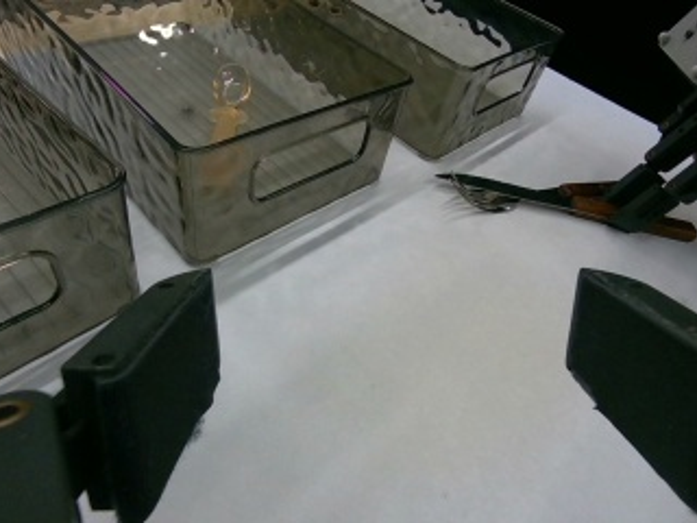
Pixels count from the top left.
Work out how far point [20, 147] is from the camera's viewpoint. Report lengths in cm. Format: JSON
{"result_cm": 25.4}
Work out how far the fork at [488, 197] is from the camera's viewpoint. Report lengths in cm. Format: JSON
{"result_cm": 33.9}
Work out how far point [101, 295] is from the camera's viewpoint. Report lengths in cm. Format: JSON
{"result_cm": 20.6}
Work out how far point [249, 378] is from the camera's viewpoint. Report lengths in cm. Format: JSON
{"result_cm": 21.6}
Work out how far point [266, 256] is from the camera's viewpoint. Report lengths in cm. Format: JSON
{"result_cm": 26.7}
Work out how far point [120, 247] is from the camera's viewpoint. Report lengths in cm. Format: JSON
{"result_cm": 19.7}
